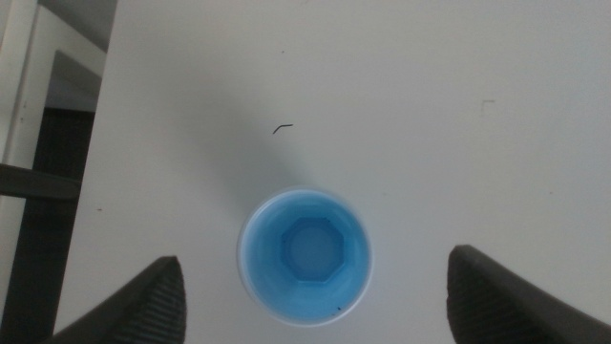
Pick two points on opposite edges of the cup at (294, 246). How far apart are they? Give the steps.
True span ≈ 7.2 cm
Endpoints: (257, 208), (354, 306)
Span in the image = √((354 - 257)² + (306 - 208)²) = 138 px
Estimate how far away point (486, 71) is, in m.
0.33
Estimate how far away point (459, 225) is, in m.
0.31
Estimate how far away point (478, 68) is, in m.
0.33
